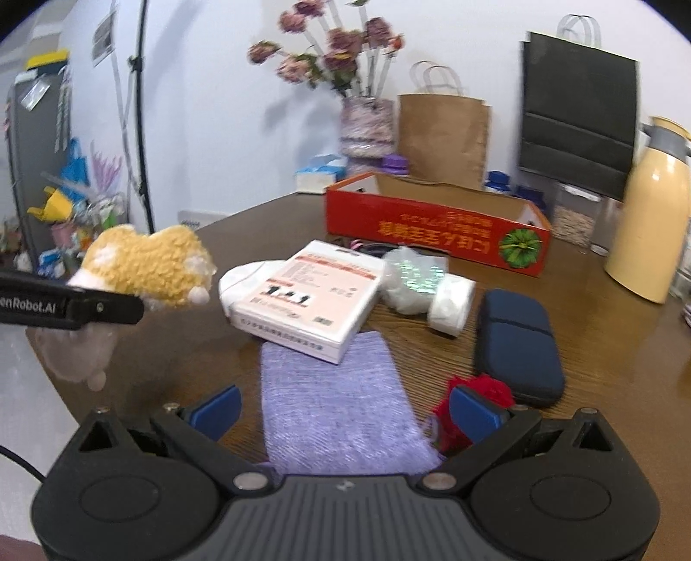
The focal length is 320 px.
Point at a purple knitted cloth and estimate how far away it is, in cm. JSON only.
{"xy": [344, 419], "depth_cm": 19.1}
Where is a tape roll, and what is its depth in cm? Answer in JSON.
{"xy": [449, 308], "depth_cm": 25.0}
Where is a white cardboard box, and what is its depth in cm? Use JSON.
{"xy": [318, 300], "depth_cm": 26.8}
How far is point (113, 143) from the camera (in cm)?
129.8
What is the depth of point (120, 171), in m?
1.354
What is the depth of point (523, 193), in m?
0.608
